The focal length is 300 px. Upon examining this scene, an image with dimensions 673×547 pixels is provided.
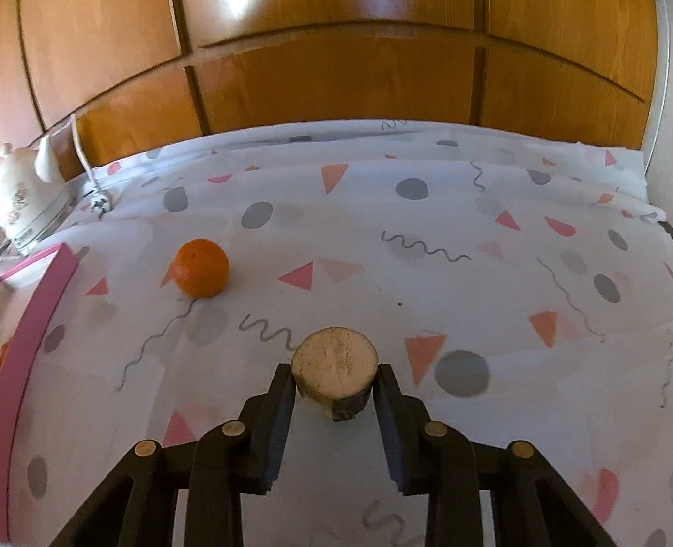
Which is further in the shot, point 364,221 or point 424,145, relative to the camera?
point 424,145

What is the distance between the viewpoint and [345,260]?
0.673ft

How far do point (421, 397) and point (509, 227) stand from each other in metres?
0.170

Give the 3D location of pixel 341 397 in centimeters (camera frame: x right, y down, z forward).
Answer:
(0.2, 4.2, 9.5)

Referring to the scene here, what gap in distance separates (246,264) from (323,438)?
13.5cm

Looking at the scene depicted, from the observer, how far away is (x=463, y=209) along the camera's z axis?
23.7cm

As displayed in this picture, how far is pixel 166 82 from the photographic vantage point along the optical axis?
0.313 metres

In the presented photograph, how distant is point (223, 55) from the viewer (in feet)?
0.975

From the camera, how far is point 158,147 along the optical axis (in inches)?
15.09

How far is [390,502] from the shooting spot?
3.78 inches

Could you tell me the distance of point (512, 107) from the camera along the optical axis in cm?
31.7

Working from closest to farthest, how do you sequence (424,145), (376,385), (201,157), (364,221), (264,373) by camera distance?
1. (376,385)
2. (264,373)
3. (364,221)
4. (424,145)
5. (201,157)

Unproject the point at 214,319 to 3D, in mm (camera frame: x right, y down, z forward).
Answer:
(-76, 28, 174)

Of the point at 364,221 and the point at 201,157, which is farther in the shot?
the point at 201,157

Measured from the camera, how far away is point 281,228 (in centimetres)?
23.5

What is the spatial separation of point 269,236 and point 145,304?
4.31 inches

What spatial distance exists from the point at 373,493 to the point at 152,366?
14.1cm

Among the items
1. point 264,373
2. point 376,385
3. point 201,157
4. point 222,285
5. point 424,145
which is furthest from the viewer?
point 201,157

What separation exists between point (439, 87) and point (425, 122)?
5.6cm

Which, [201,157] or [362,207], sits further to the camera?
[201,157]

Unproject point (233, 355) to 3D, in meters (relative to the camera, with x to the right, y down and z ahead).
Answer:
(-0.058, 0.045, 0.155)

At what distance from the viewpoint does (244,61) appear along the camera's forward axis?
1.002ft

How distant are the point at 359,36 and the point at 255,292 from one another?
330 mm
